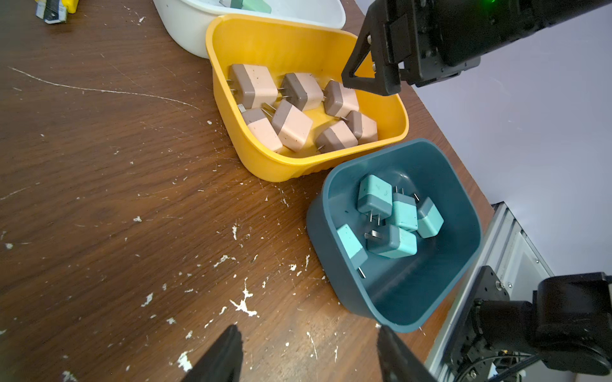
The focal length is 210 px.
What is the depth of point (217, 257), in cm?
20.5
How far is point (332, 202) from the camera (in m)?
0.278
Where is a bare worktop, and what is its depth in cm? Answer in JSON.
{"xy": [116, 198], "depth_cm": 18.3}
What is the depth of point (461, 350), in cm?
29.3
